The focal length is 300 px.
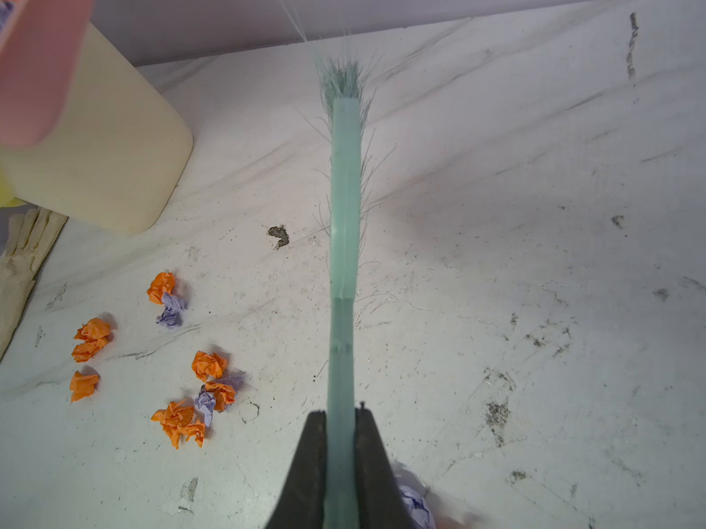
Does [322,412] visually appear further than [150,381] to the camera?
No

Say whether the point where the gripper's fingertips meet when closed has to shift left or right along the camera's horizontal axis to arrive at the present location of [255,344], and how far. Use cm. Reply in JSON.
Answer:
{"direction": "left", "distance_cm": 9.5}

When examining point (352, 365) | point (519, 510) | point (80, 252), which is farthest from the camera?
point (80, 252)

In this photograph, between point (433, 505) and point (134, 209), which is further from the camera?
point (134, 209)

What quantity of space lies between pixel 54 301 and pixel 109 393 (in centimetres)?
19.8

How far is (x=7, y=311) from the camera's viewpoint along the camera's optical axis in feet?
1.387

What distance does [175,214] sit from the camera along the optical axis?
391 millimetres

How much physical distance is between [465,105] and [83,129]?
397mm

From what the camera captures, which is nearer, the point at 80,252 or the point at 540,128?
the point at 540,128

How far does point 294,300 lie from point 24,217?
0.548 meters

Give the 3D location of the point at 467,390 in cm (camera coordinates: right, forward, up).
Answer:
(8.7, 23.9, -9.1)

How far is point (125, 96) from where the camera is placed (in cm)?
32.0

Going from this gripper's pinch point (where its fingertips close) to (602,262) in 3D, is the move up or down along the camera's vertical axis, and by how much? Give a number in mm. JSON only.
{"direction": "up", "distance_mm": 50}

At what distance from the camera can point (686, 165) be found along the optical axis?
0.789ft

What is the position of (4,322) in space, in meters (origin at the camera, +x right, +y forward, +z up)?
(-0.528, 0.420, -0.082)

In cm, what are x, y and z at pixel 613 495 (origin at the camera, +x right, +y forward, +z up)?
(16.4, 20.2, -13.6)

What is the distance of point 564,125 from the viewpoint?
0.903ft

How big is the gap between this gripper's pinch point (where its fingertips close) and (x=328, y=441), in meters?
0.016

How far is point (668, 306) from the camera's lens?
0.220 metres

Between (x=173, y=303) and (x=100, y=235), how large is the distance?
0.718 feet

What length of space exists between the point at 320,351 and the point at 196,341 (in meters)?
0.150

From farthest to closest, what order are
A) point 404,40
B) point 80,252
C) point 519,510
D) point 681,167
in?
1. point 80,252
2. point 404,40
3. point 681,167
4. point 519,510

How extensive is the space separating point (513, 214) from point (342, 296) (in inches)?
8.99

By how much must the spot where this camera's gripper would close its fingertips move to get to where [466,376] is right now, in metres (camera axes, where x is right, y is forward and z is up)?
(0.094, 0.147, -0.034)

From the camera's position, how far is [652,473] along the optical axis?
0.200 metres

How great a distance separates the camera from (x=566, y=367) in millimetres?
226

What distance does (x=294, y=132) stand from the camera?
36.8 centimetres
